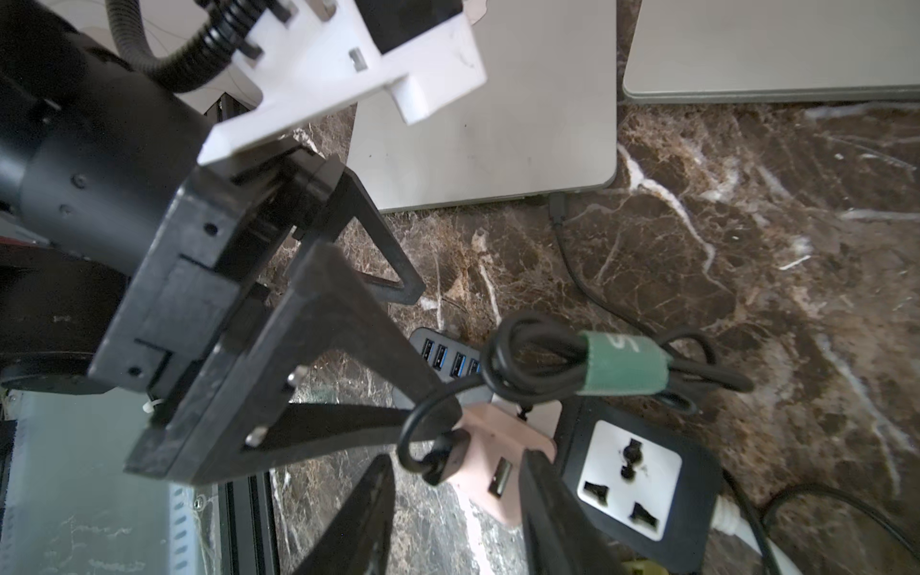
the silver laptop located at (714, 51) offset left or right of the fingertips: Right by 0.138 m
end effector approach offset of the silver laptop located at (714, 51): 0.149 m
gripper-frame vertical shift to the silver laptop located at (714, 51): Up by 0.117 m
